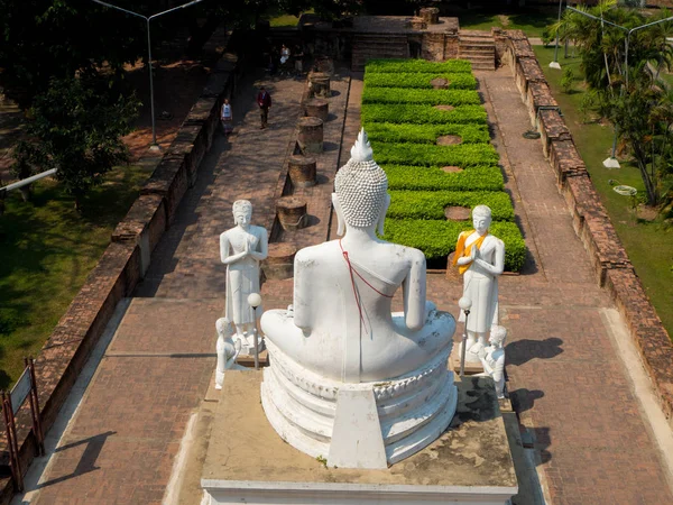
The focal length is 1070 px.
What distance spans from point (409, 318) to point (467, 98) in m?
18.5

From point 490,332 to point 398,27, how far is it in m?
20.9

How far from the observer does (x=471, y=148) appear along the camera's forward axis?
84.3 ft

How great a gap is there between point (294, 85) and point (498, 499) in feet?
72.3

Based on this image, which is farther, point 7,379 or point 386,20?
point 386,20

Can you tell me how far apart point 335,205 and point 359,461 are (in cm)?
279

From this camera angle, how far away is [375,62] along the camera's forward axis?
32.3m

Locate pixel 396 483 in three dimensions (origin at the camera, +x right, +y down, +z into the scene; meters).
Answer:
(0.64, 2.46, 11.48)

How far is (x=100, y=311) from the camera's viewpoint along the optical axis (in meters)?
17.8

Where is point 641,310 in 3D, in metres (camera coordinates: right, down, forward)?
(5.14, 0.98, 18.12)

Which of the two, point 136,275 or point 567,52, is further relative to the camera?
point 567,52

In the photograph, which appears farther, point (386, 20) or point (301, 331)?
point (386, 20)

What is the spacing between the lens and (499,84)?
107 ft

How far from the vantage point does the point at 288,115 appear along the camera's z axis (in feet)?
96.7

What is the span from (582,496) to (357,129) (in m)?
16.1

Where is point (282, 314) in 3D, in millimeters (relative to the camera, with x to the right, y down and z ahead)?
(-622, 712, 12281)

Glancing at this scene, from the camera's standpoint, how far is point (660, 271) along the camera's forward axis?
21469 mm

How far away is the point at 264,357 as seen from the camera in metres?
16.2

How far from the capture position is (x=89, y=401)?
16172 millimetres

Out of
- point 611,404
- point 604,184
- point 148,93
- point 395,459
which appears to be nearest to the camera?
point 395,459

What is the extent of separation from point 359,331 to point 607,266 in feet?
30.9

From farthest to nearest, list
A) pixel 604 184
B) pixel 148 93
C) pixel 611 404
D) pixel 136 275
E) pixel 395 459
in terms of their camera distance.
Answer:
pixel 148 93 → pixel 604 184 → pixel 136 275 → pixel 611 404 → pixel 395 459

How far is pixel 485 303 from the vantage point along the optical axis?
52.1 feet
